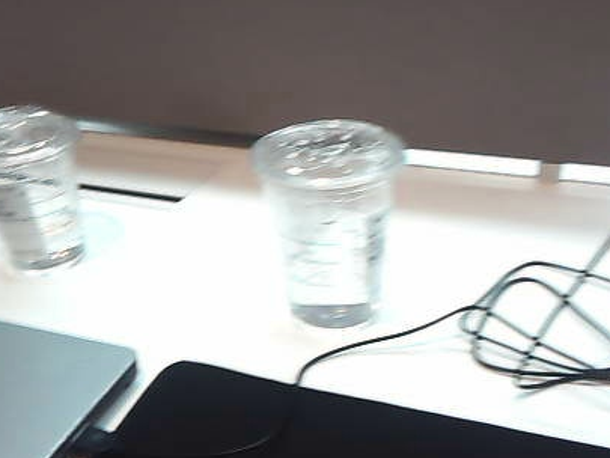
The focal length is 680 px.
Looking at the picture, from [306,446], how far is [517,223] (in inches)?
11.85

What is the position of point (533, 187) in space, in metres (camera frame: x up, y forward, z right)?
(0.038, 0.635, 0.211)

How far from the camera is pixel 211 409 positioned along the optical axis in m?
0.393

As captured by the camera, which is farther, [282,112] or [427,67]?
[282,112]

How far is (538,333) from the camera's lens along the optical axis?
1.462 feet

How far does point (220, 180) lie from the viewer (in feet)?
2.243

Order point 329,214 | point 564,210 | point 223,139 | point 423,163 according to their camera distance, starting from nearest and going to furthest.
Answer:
1. point 329,214
2. point 564,210
3. point 423,163
4. point 223,139

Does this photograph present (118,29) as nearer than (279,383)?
No

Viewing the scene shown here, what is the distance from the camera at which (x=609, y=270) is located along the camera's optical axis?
1.669ft

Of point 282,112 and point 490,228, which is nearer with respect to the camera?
point 490,228

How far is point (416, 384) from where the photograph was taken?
0.409 metres

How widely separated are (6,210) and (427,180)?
371mm

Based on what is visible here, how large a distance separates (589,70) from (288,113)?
282 millimetres

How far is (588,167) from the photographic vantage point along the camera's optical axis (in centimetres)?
65.4

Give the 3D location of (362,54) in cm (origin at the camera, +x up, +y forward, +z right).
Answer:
(16.0, 64.0, 5.3)

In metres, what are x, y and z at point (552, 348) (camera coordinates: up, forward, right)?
(-0.075, 0.430, 0.155)

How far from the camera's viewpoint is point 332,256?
0.419 metres

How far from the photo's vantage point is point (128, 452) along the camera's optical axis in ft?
1.189

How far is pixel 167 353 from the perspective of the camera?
44.8cm

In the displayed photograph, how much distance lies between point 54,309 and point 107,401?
13.5cm

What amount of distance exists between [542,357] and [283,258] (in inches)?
6.85

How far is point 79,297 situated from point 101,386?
0.137 meters

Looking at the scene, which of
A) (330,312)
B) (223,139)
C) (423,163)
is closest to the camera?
(330,312)
